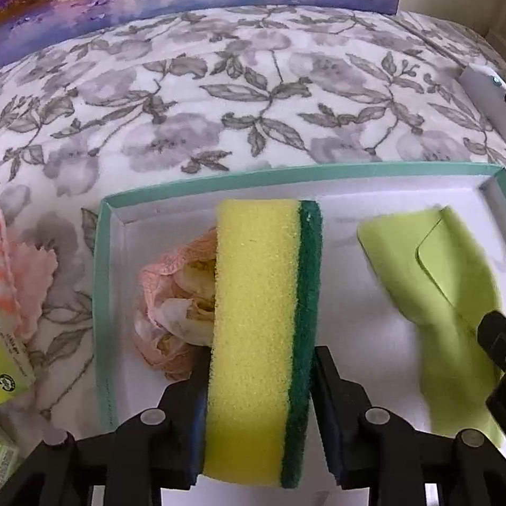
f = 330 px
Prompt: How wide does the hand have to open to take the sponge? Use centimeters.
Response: 2.8 centimeters

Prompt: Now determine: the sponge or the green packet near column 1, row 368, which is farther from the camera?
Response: The green packet

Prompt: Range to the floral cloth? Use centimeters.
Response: 24.8 centimeters

